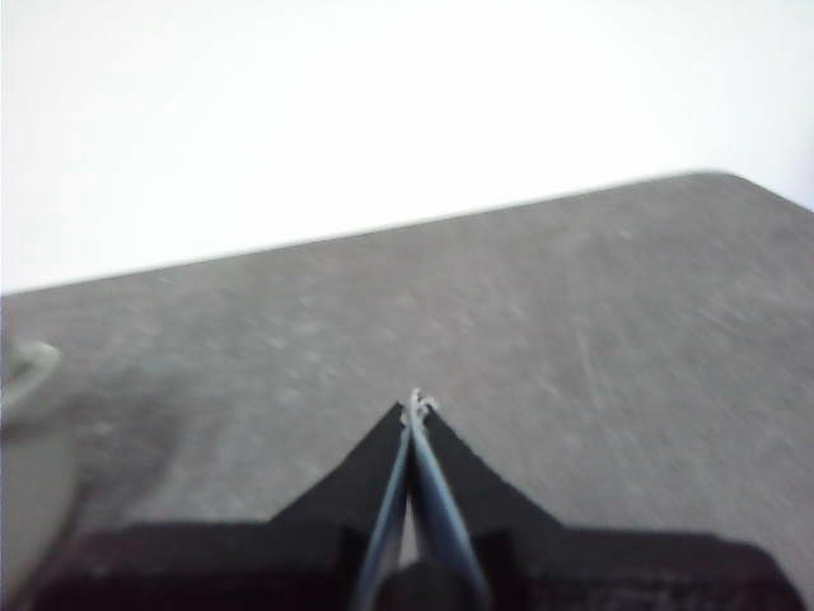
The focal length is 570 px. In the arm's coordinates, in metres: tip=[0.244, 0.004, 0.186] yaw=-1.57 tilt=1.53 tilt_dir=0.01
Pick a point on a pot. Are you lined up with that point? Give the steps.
Pot: at (27, 371)
Going straight down, the gripper lands: below the image
Error right in the image ~ -0.229 m
Error up in the image ~ 0.167 m
Image right, in the arm's axes = (cos(yaw), sin(yaw)) = (cos(-1.57), sin(-1.57)) = (0.001, -1.000)
Image up, in the arm's axes = (-sin(yaw), cos(yaw)) = (1.000, 0.001)
Move = error right * image right + error up * image up = -0.229 * (0.001, -1.000) + 0.167 * (1.000, 0.001) = (0.167, 0.229) m
Goal = tip + move = (0.244, 0.004) + (0.167, 0.229) = (0.411, 0.233) m
Length of the move = sqrt(0.167**2 + 0.229**2) = 0.283 m
Lined up (within 0.02 m)? 0.283 >= 0.02, so no
